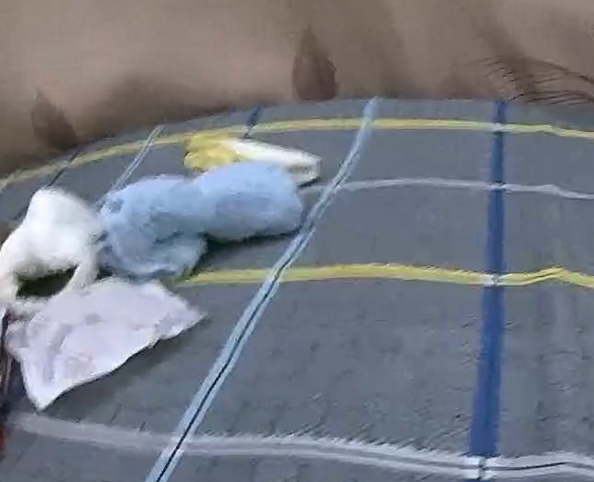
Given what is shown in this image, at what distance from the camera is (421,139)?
410 mm

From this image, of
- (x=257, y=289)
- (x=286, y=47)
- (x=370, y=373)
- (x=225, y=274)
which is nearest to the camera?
(x=370, y=373)

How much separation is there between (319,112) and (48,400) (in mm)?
343

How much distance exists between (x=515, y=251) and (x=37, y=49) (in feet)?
1.676

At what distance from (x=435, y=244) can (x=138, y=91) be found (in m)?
0.376

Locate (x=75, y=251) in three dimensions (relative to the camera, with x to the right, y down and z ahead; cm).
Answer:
(-12.1, -0.1, 29.3)

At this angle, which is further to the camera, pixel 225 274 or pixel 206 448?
pixel 225 274

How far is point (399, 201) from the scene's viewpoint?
32.6 cm

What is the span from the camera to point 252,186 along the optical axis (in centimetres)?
30.6

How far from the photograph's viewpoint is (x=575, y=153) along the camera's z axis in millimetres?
366

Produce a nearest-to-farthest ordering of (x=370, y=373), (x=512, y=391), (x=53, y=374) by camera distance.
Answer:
(x=512, y=391) < (x=370, y=373) < (x=53, y=374)

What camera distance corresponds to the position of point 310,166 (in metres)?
0.379

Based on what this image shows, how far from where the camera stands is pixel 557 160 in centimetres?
35.8

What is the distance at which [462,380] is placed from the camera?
184mm

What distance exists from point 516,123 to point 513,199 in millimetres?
135

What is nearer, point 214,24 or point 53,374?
point 53,374

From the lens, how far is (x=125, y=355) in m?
0.222

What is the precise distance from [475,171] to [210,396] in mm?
233

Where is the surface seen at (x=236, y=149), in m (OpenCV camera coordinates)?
(-0.040, -0.060, 0.363)

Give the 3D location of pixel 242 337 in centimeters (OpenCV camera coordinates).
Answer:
(-2.3, 3.9, 23.3)

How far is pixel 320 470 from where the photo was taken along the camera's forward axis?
0.520ft

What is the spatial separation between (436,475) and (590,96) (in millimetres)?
403

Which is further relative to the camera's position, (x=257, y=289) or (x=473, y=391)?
(x=257, y=289)
